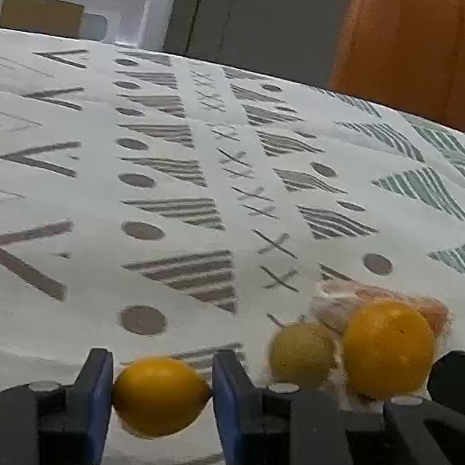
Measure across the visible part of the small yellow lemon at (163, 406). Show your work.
Physical span ≈ 2.0 cm
Edge pixels: (152, 356), (170, 435)
Apparent span = √((170 − 152)² + (435 − 356)²) = 81 px
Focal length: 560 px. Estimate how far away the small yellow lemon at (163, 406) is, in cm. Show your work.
Distance from the camera = focal length × physical span / apparent span = 560 × 2.0 / 81 = 13.8 cm
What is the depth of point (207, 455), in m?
0.17
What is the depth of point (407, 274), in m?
0.28
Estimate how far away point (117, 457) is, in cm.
16.8
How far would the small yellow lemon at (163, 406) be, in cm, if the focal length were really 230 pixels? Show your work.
Distance from the camera = focal length × physical span / apparent span = 230 × 2.0 / 81 = 5.7 cm
